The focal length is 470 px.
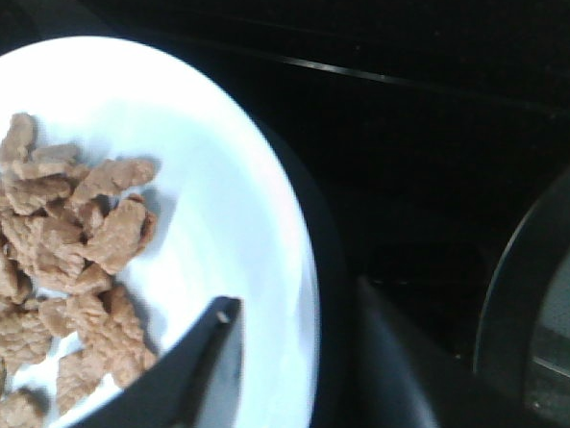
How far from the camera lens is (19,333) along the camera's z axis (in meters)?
0.17

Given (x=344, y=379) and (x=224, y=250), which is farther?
(x=224, y=250)

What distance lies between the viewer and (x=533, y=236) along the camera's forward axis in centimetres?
12.3

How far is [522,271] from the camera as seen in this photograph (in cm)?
12.3

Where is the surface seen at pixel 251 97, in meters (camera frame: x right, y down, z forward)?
(-0.012, -0.041, 0.166)

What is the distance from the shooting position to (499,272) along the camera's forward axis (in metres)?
0.12

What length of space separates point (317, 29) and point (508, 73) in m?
0.06

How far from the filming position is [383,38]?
0.506ft

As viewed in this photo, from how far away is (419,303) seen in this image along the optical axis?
142 millimetres

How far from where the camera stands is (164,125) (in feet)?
0.53

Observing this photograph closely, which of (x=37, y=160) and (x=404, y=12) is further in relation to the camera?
(x=37, y=160)

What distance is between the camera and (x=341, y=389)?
0.09 m

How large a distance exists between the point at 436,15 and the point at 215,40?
7.7 cm

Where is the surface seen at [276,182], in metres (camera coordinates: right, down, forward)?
(-0.002, -0.009, 0.134)

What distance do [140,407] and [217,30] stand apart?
14.3cm

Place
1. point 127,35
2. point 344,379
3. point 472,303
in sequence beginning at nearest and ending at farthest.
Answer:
point 344,379 → point 472,303 → point 127,35

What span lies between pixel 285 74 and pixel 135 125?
56 mm

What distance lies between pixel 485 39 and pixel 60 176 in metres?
0.15

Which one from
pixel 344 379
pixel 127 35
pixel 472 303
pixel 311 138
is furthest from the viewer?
pixel 127 35

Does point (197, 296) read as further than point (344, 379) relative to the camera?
Yes

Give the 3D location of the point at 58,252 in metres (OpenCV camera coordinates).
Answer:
(-0.077, 0.013, 0.164)

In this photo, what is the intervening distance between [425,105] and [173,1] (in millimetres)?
104

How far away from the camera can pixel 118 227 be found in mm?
160
